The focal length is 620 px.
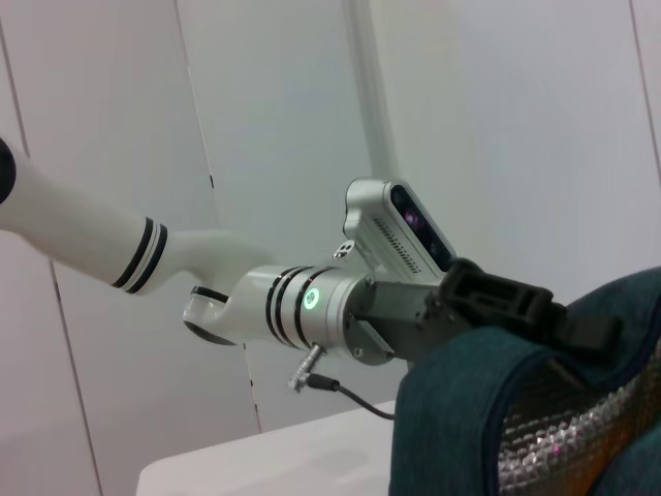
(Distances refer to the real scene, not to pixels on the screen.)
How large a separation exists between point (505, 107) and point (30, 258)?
3.552 ft

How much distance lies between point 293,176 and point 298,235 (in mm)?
134

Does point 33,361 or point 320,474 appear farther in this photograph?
point 33,361

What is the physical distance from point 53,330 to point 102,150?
0.42 meters

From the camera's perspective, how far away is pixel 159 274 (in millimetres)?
485

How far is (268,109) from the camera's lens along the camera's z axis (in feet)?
4.62

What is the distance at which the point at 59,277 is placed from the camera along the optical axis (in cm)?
142.3

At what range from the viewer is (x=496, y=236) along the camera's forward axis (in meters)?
0.97

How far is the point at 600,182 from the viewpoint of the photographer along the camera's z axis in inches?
28.48

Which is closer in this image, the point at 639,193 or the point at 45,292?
the point at 639,193

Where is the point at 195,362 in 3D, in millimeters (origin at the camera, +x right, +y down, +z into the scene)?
(-334, 264, 1478)

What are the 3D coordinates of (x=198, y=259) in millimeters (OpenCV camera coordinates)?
(-110, 8, 499)

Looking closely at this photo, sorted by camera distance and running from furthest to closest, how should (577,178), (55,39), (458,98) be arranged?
(55,39) → (458,98) → (577,178)

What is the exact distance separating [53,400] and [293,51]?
0.96m

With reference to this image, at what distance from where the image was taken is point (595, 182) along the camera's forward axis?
733mm

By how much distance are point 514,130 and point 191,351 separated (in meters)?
0.94

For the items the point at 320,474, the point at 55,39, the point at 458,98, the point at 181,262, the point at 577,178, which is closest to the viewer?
the point at 181,262

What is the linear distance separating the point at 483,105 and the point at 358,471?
0.57 metres

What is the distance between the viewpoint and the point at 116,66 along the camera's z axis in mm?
1403

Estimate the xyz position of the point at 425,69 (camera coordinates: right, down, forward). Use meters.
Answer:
(0.154, -0.318, 1.106)

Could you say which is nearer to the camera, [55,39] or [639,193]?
[639,193]

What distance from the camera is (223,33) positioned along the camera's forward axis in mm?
1400

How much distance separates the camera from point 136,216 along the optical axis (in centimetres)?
48.4
